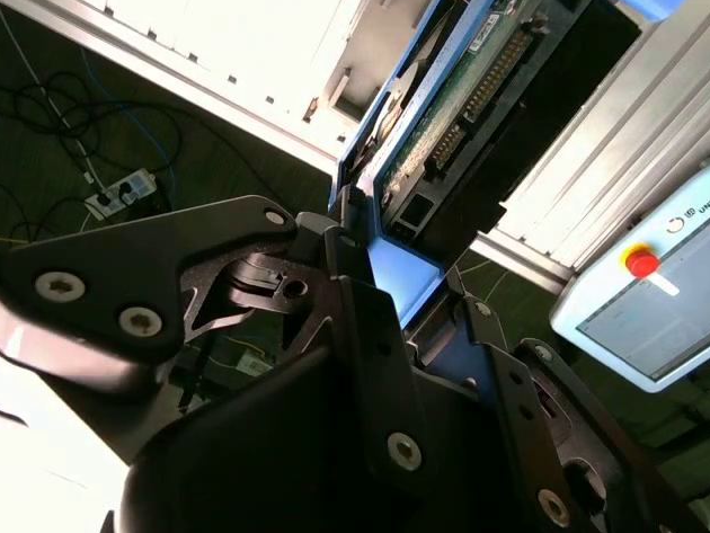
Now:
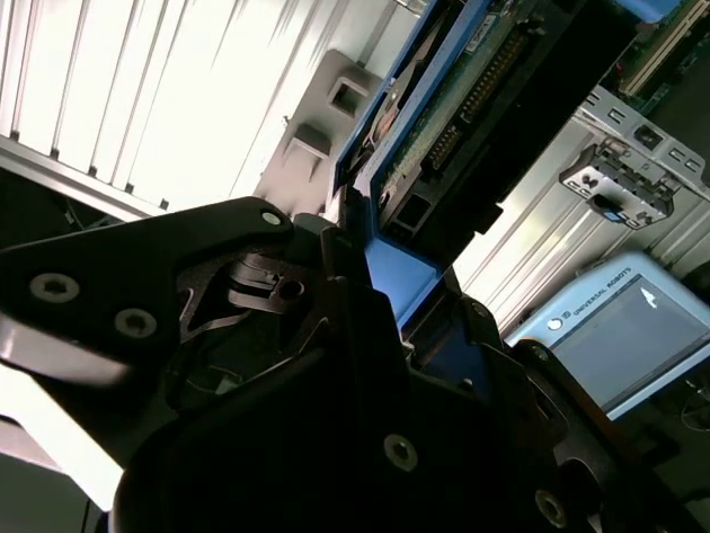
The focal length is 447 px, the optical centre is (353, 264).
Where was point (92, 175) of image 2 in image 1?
[152, 38]
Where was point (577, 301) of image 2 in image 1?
[704, 196]
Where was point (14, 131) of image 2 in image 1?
out of view
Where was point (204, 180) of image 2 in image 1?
[282, 45]
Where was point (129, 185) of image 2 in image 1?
[192, 55]
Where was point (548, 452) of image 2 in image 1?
on the gripper
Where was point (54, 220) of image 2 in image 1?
[72, 180]
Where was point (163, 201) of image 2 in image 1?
[232, 72]
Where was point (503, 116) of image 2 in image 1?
moved
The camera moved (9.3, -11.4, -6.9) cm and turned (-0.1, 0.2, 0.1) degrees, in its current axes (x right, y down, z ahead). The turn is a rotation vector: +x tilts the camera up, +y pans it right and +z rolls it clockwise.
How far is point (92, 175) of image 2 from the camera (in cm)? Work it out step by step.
Same point in image 1: (152, 38)
Lens distortion: small
With the camera's turn undone = (152, 38) rotated by (0.1, -0.2, -0.1) degrees = (150, 37)
Shift in y = 37 - 175 = -138 px
Pixels from centre = 37 - 264 = -227 px
Depth = (focal length * move down - pixels from centre * move ahead) / shift = (447 * (-11.4) - (-227) * (-6.9)) / (-138) = (-5095.8 - 1566.3) / (-138) = -6662.1 / (-138) = 48.3 cm
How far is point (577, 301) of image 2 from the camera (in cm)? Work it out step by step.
Same point in image 1: (704, 196)
Lens distortion: small
With the camera's turn undone = (704, 196) rotated by (0.1, -0.2, -0.1) degrees = (701, 195)
Shift in x = 701 - 577 = 124 px
Pixels from centre = 701 - 353 = 348 px
Depth = (focal length * move right - pixels from centre * move ahead) / shift = (447 * 9.3 - 348 * (-6.9)) / 124 = (4157.1 - (-2401.2)) / 124 = 6558.3 / 124 = 52.9 cm
